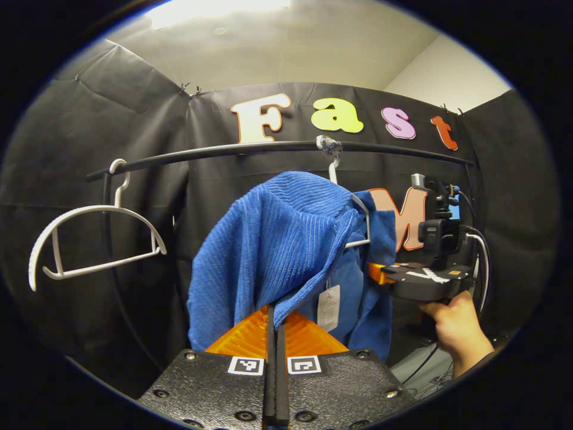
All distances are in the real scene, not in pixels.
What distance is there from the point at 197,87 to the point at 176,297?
1.203 m

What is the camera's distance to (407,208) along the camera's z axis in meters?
0.634

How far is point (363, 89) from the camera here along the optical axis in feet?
2.417

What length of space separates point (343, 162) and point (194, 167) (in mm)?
578

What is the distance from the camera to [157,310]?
45.0 centimetres

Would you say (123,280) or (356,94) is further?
(356,94)

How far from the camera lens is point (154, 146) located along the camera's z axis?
20.08 inches

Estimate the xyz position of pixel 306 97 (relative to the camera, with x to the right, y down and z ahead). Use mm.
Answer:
(102, -623, 727)

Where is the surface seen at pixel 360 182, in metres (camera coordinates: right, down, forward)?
(0.271, -0.135, 0.652)

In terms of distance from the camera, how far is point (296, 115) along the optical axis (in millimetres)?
705

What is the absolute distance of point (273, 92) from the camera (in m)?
0.739

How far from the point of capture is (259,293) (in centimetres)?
13.1

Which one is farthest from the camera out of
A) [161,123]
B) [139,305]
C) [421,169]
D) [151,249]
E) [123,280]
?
[421,169]

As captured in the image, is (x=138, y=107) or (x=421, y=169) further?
(x=421, y=169)

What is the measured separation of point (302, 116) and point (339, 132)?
0.561ft

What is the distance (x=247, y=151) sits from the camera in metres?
0.252

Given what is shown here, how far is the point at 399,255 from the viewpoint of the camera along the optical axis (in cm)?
63.8

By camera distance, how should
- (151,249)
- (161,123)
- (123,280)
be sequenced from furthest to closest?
1. (161,123)
2. (151,249)
3. (123,280)

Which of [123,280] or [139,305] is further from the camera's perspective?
[139,305]

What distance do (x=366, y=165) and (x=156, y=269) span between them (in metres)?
0.853

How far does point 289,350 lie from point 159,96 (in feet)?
3.043

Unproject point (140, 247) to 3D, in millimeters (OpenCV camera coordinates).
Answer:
(-415, 105, 420)

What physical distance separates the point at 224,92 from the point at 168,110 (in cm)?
33.6
